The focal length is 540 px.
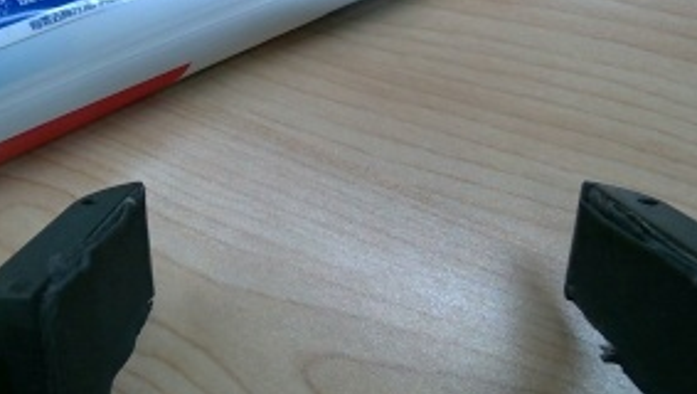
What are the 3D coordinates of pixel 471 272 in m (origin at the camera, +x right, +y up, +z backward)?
(0.026, -0.016, -0.116)

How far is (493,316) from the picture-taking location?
0.112m

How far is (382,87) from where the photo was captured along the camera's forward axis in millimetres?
135

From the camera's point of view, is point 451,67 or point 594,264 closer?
point 594,264

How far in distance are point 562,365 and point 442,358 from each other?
0.076ft

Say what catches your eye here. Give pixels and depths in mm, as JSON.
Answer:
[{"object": "toothpaste tube", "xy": [75, 20], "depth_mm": 109}]

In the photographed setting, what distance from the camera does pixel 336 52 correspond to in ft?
0.460

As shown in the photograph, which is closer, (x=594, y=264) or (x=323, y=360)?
(x=594, y=264)

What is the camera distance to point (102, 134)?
0.426 ft

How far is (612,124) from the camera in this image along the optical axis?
0.131m

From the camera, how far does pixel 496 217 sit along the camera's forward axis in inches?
4.76

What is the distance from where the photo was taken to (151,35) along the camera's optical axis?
0.115 meters

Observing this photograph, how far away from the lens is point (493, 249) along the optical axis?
118mm

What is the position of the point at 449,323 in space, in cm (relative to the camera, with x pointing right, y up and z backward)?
(2.0, -2.6, -11.1)

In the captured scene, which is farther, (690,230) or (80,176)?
(80,176)

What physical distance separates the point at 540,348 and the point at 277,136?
7.4 cm

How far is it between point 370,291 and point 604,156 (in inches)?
2.50

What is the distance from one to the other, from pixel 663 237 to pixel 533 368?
45 mm
